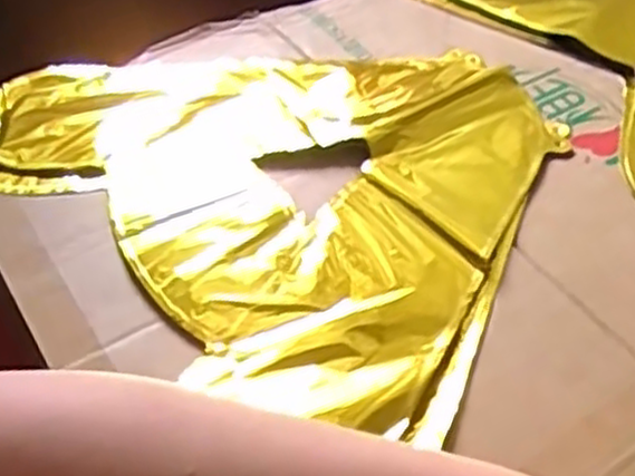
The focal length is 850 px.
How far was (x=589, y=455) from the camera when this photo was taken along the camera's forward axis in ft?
1.283

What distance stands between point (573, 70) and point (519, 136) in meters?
0.101

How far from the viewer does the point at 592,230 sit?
497mm

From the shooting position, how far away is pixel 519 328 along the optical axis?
0.443 metres

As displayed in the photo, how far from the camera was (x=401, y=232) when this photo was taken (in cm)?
48.8

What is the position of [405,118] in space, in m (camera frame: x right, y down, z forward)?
(0.059, -0.079, 0.558)

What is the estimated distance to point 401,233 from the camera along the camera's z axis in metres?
0.487

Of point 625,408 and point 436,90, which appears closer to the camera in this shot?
point 625,408

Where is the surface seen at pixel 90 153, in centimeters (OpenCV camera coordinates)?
(-14.5, -5.5, 55.3)

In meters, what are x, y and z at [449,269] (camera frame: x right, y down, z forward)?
(0.073, 0.017, 0.468)

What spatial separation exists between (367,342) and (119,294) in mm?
142

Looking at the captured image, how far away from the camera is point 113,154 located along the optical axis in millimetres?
554

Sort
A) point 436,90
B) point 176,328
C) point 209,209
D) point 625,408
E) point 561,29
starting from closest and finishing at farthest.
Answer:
point 625,408 → point 176,328 → point 209,209 → point 436,90 → point 561,29

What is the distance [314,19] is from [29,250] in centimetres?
29.8

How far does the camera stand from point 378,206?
1.647 feet

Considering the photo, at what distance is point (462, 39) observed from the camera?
25.11 inches

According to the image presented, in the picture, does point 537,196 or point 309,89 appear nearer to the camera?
point 537,196

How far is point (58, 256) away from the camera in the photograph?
1.689 ft

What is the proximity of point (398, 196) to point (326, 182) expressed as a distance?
0.156ft

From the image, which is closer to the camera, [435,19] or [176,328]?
[176,328]

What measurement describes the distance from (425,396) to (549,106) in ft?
0.872

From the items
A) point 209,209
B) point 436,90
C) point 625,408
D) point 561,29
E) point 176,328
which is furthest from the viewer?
point 561,29

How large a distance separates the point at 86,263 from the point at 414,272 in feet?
0.624
